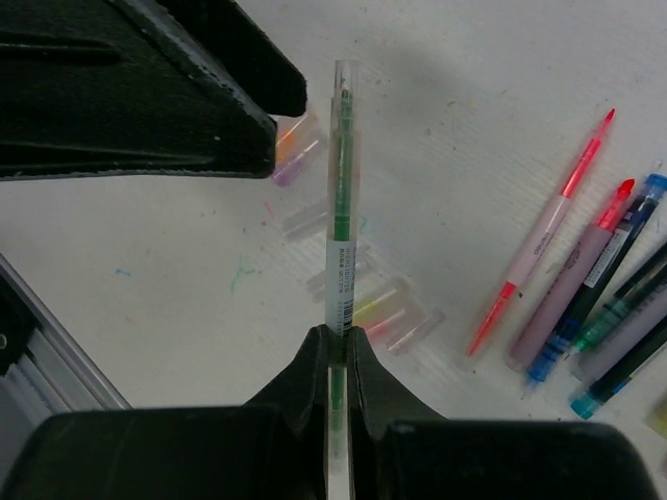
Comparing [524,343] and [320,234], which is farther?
[320,234]

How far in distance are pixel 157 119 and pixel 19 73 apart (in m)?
0.03

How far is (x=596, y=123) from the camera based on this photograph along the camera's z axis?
194 millimetres

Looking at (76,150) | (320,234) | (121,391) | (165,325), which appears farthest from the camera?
(121,391)

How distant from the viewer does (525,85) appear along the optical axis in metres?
0.20

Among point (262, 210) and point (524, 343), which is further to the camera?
point (262, 210)

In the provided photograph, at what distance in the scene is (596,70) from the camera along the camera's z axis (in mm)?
193

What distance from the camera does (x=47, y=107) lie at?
0.08m

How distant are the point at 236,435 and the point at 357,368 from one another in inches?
2.68

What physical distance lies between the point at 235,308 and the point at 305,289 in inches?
2.21

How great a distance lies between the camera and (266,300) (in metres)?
0.27

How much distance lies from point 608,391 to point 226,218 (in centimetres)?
23.8

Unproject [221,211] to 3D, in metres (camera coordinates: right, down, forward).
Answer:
(-0.082, -0.030, 0.278)

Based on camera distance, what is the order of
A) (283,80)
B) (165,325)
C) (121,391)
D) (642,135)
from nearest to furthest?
(283,80), (642,135), (165,325), (121,391)

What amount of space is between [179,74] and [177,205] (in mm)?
230

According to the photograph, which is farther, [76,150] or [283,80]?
[283,80]

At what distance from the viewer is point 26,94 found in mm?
78

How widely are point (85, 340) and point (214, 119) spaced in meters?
0.33

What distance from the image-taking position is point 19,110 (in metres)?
0.08

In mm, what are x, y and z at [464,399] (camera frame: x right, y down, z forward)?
(67, 78, 223)

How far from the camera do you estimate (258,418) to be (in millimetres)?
37

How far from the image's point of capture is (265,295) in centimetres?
26.8

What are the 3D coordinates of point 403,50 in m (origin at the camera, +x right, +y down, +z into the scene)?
(0.035, -0.115, 0.227)
